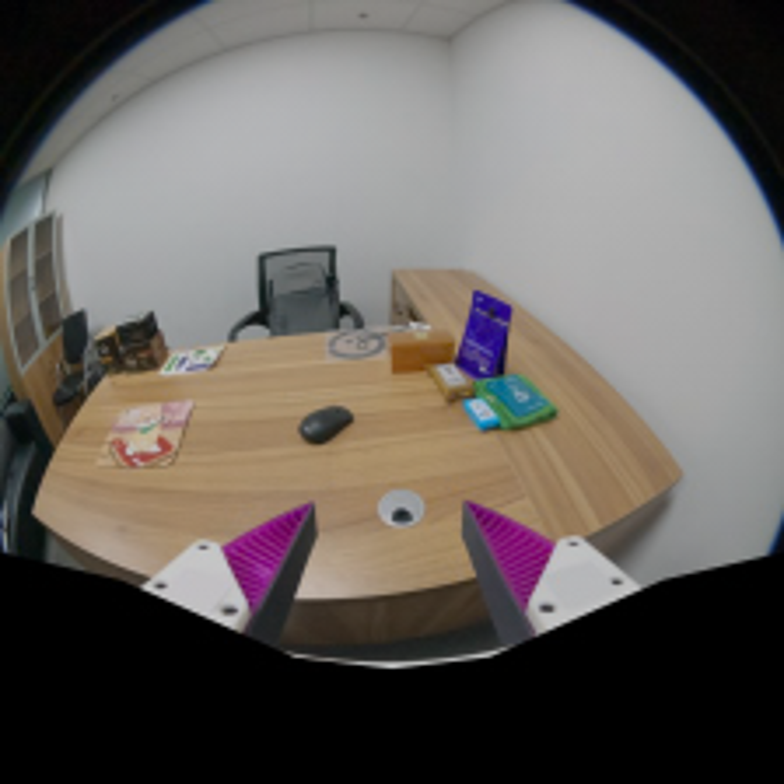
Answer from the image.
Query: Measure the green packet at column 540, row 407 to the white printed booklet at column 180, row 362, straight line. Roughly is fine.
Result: 0.98 m
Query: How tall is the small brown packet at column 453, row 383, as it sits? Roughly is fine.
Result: 0.04 m
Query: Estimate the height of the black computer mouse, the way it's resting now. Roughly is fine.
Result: 0.03 m
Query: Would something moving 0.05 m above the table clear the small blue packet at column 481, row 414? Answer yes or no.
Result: yes
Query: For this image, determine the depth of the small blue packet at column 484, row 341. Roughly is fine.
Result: 0.68 m
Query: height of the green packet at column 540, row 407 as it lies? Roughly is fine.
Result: 0.04 m
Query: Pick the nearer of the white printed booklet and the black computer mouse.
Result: the black computer mouse
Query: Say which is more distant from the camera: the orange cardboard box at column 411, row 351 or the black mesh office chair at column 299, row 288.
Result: the black mesh office chair
